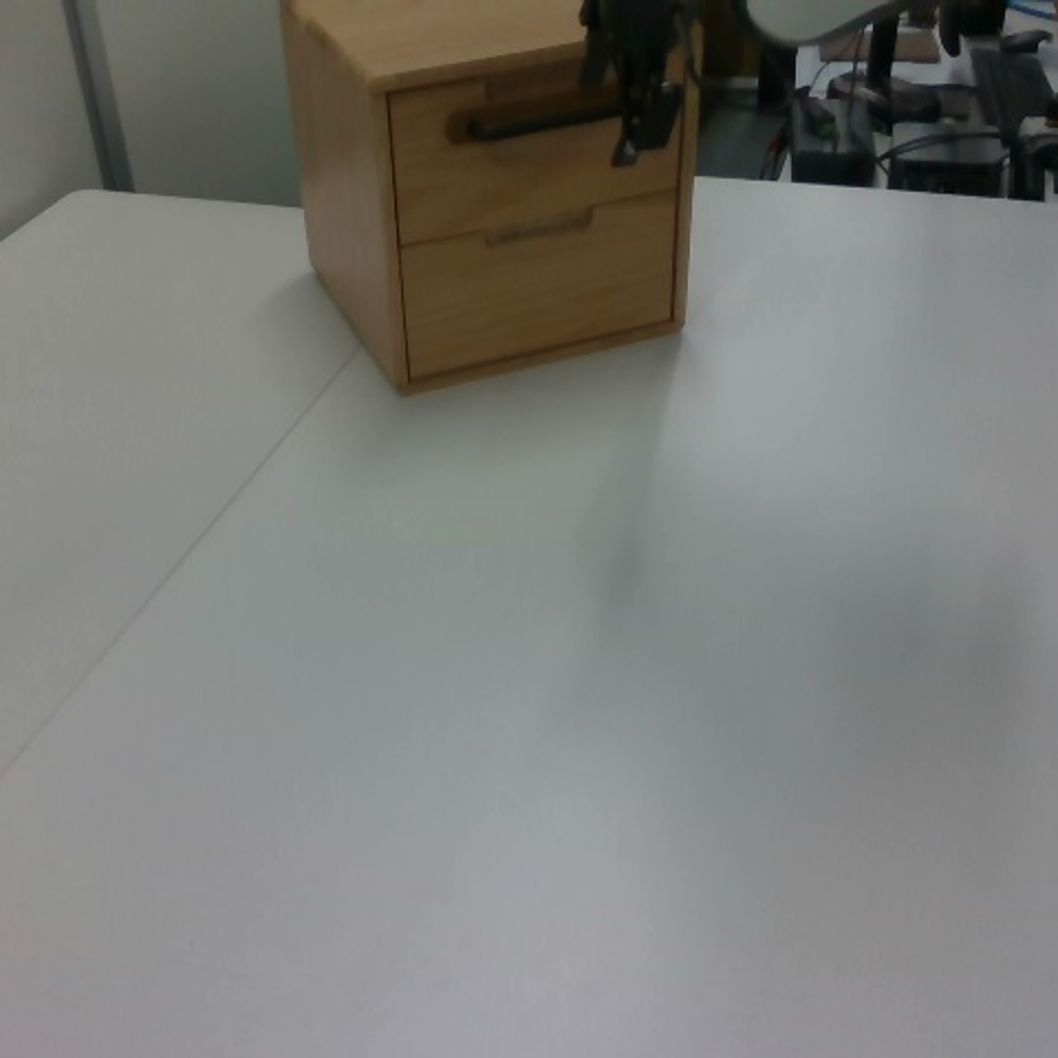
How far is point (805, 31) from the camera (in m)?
0.885
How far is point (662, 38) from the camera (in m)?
1.041
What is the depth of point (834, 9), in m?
0.867
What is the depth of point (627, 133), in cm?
110.9
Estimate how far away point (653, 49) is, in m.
1.050
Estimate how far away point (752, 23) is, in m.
0.899
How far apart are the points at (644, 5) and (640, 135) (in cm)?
10.6
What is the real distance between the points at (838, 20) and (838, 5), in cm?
1.3
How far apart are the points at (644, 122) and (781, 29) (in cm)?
19.7
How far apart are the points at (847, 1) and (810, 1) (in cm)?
2.4
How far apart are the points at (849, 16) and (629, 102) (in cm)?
24.8
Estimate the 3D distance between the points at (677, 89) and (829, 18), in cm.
19.6
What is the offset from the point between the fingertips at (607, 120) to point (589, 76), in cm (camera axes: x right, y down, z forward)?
-1.4, -4.1, 0.8
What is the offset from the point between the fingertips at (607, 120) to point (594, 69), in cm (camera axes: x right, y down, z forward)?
-1.1, -4.5, 0.2
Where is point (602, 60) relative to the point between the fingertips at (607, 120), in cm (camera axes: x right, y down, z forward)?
-0.5, -5.0, -0.5
